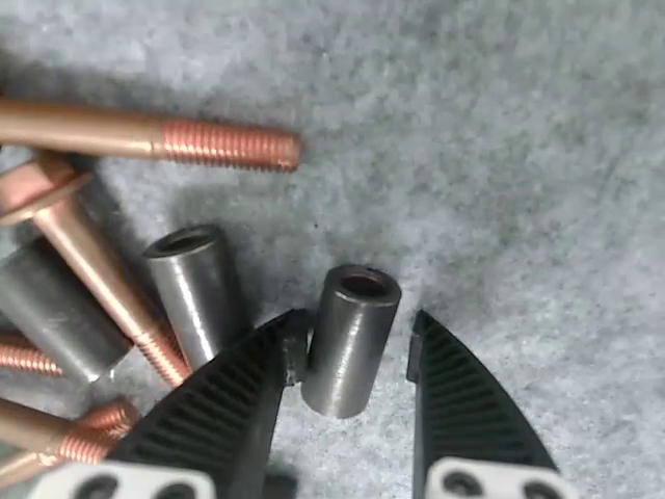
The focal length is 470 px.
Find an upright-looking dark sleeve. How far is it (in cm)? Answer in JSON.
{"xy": [353, 318], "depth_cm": 10.2}
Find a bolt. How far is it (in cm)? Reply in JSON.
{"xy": [95, 260], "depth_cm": 10.6}
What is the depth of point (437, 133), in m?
0.103
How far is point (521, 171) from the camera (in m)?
0.106
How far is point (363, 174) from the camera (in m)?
0.107
